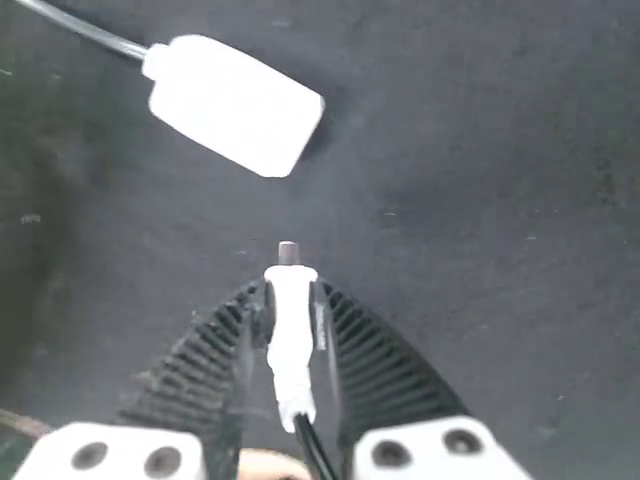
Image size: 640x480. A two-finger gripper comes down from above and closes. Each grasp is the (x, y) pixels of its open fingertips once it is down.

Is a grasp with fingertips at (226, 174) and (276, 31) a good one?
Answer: Yes

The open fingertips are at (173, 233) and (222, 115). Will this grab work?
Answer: No

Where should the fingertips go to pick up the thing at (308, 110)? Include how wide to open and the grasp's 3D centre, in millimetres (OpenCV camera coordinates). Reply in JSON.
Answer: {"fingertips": [[202, 162], [258, 20]], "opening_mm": 54, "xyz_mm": [-30, -48, 161]}

